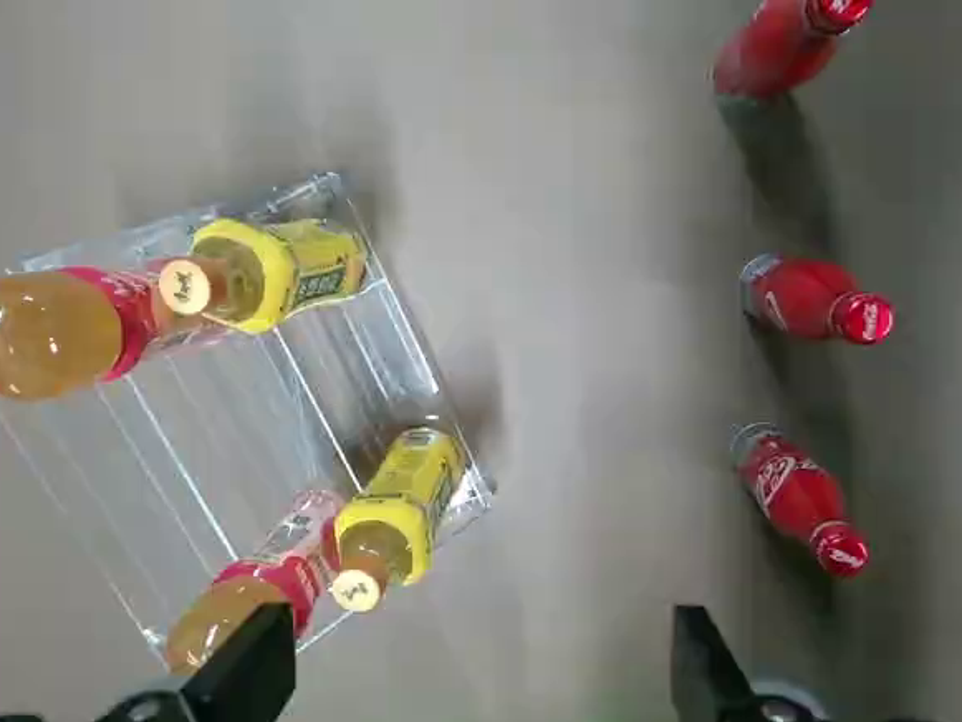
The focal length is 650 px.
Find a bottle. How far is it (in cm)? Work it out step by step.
Location: (388, 529)
Opposite edges: (347, 503), (435, 535)
Span in the image = √((435 − 347)² + (535 − 503)²) = 94 px
Physical span ≈ 6.2 cm
Depth = focal length × physical span / span in the image = 650 × 6.2 / 94 = 42.9 cm
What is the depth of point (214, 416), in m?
0.594
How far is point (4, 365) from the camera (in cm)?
29.5
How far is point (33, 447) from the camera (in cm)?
62.2
